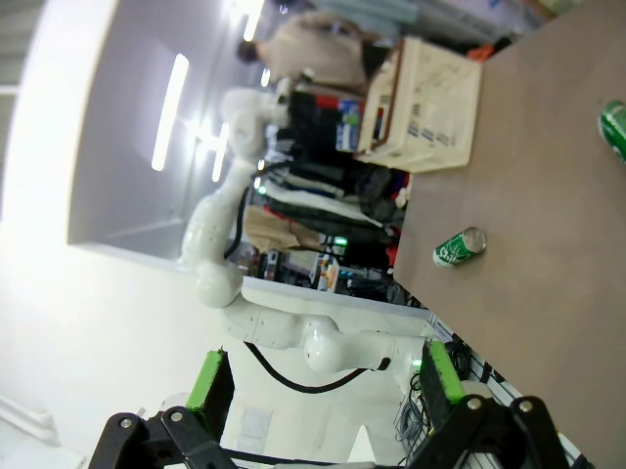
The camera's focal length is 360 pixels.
Relative to the camera, the basket at (426,106) sits at a depth of 2.2 ft.
Relative to the camera, point (51,52) sits at a depth of 4.6 ft.
Relative to the camera, point (619,321) sits at a depth of 0.9 ft.
Relative to the camera, point (108,265) sits at a depth of 5.2 ft.
